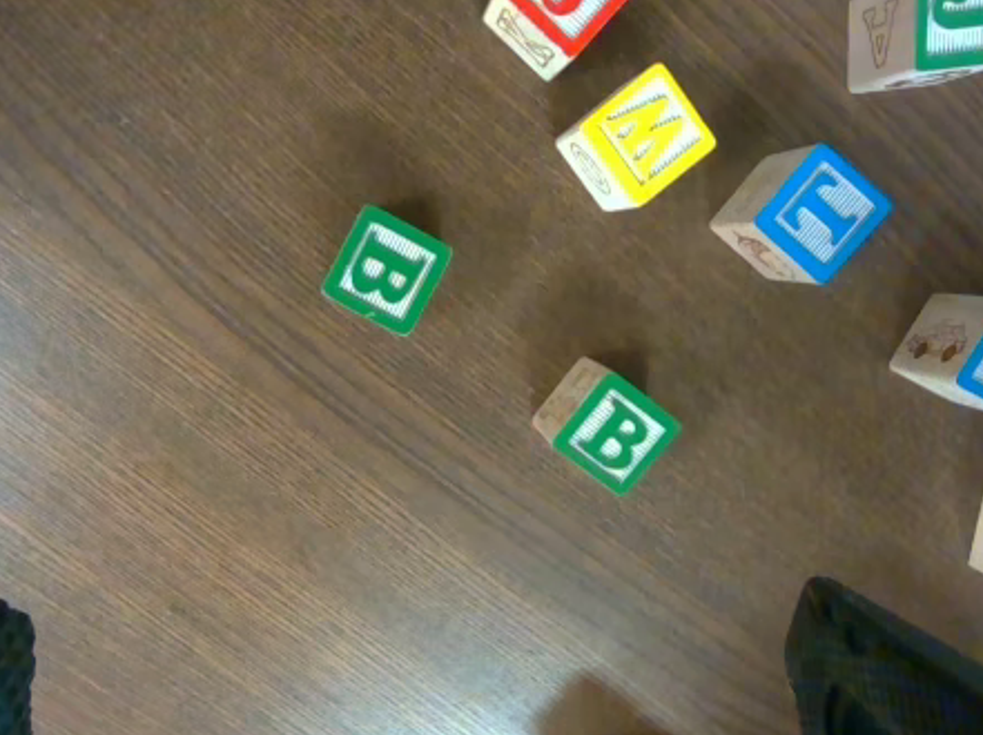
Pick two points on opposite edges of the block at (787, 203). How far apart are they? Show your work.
True span ≈ 4.0 cm
Opposite edges: (752, 172), (848, 258)
Span in pixels = √((848 − 752)² + (258 − 172)²) = 129 px
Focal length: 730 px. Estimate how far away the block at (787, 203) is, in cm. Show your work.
Depth = focal length × true span ÷ span in pixels = 730 × 4.0 ÷ 129 = 22.6 cm
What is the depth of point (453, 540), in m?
0.264
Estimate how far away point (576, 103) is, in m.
0.237
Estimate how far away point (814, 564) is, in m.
0.267
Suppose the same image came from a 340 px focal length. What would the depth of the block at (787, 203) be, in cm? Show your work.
Depth = focal length × true span ÷ span in pixels = 340 × 4.0 ÷ 129 = 10.5 cm
